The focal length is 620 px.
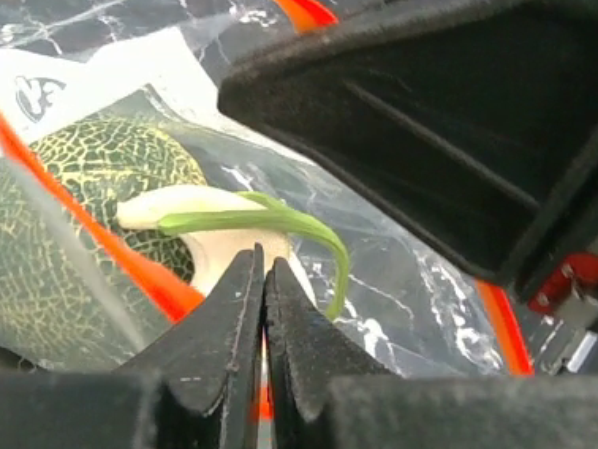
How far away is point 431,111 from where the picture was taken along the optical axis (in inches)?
4.77

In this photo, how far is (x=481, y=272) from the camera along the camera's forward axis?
0.133 m

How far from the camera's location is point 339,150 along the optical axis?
140 mm

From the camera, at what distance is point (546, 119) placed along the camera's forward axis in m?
0.108

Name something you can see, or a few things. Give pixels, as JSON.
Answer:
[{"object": "green netted toy melon", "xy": [68, 223]}]

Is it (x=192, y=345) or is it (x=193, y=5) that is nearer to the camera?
(x=192, y=345)

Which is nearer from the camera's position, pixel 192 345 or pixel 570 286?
pixel 192 345

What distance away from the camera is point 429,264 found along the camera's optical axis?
46.8 centimetres

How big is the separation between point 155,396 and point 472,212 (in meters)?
0.103

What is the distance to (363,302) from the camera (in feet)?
1.412

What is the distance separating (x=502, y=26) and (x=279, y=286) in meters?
0.060

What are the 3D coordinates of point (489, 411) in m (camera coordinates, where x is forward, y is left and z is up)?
(0.033, -0.010, -0.010)

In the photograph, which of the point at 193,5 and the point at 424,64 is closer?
the point at 424,64

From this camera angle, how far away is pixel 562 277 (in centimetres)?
12.2

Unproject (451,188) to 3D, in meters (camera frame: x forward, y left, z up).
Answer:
(0.128, -0.031, 0.007)

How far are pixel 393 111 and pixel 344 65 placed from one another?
14 millimetres

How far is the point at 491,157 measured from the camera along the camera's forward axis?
11.9 centimetres

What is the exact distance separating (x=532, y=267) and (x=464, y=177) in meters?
0.023
